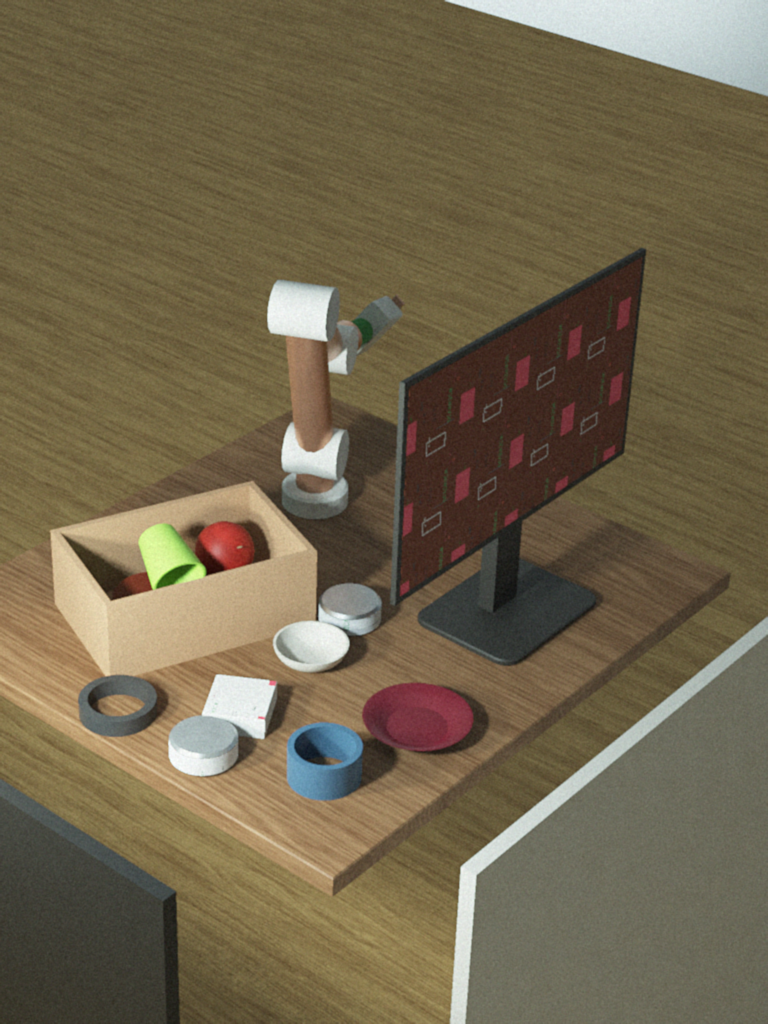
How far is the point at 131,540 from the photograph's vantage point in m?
2.867

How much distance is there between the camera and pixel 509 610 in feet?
9.428

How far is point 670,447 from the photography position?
5097 mm

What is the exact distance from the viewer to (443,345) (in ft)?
18.089

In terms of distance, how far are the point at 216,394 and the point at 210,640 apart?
2.528 meters

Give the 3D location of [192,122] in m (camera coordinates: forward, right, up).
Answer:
(6.784, -0.623, 1.267)

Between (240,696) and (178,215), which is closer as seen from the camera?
(240,696)

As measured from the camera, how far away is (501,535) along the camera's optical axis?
9.209 ft

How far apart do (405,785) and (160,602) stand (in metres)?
0.406

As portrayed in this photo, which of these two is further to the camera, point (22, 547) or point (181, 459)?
point (181, 459)

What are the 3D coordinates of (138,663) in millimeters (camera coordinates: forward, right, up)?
(2729, -321, -198)

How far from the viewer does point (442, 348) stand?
216.49 inches

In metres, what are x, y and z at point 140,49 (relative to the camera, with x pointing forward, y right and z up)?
(7.348, -0.858, 1.629)

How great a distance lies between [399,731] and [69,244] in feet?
11.806

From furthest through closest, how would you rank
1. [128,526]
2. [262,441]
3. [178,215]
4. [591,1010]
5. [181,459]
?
1. [178,215]
2. [181,459]
3. [262,441]
4. [128,526]
5. [591,1010]

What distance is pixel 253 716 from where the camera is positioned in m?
2.622

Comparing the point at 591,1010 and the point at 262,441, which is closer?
the point at 591,1010

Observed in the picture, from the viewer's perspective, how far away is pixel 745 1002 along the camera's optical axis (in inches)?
121.83

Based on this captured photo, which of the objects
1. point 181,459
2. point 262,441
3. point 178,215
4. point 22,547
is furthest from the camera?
point 178,215

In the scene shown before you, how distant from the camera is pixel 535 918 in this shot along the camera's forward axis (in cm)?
238.9

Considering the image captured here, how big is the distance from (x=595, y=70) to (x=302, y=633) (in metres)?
4.908

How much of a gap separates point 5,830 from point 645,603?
3.366 ft

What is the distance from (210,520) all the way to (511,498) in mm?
438
